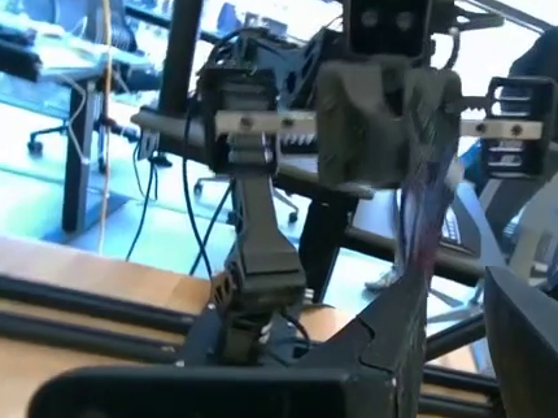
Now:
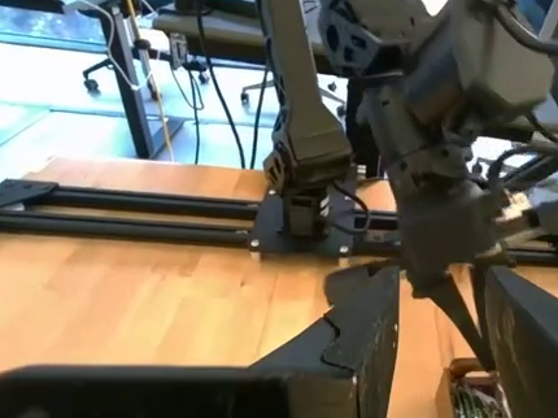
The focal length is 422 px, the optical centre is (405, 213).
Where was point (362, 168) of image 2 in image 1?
[310, 292]
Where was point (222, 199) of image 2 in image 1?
[154, 306]
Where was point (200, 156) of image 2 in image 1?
[134, 239]
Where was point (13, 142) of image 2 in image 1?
out of view
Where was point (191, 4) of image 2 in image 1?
[179, 107]
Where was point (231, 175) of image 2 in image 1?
[170, 280]
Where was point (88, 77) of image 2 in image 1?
[35, 139]
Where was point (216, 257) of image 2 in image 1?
hidden
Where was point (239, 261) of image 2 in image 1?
hidden
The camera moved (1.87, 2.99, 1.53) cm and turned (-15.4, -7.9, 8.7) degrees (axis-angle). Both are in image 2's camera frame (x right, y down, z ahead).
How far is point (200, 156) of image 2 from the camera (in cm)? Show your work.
In image 1: (134, 239)
Lens distortion: small
Without the rotation = (134, 239) rotated by (15.4, 7.9, -8.7) degrees = (206, 161)
Parallax in x = 206 - 200 = 6 px, too small to triangulate
Estimated depth ≈ 206.4 cm
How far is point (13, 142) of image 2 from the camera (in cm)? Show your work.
In image 1: out of view, so can't triangulate
Estimated depth ≈ 190.8 cm
